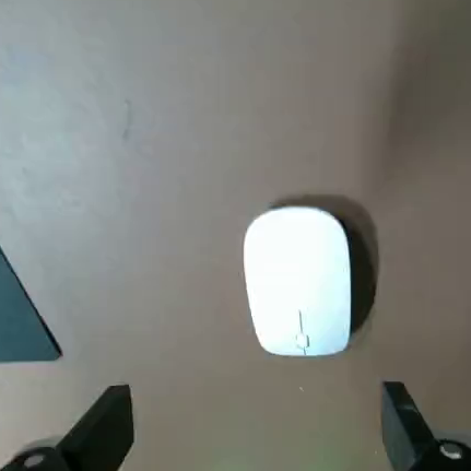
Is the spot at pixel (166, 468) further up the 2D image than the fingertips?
No
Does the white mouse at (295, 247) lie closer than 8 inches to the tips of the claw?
Yes
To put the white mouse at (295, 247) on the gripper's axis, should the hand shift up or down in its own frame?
Up
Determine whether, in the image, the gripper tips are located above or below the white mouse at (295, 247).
Below
